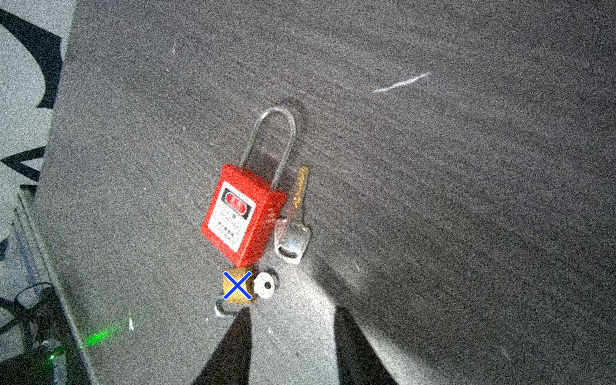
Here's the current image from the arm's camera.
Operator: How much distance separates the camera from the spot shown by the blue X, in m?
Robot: Roughly 0.136m.
